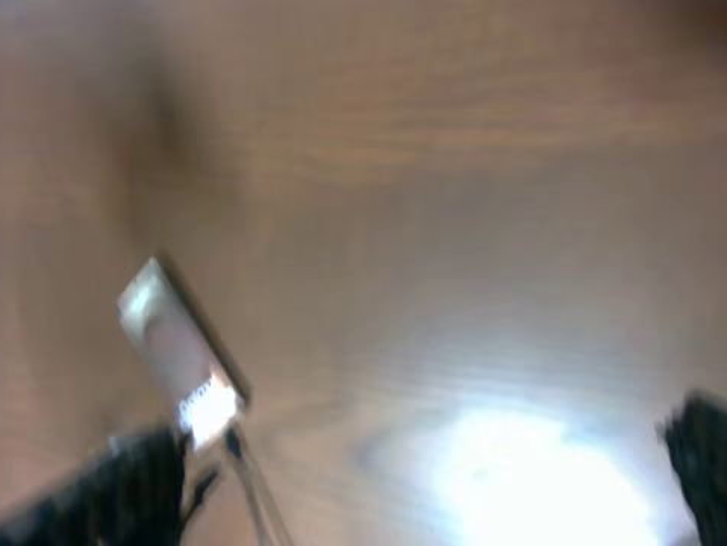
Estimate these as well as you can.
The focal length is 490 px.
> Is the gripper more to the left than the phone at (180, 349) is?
no
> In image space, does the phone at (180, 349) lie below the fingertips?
no
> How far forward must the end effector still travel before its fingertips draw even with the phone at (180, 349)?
around 30.8 cm
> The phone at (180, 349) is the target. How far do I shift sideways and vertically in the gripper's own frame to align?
left: 21.4 cm / down: 18.3 cm
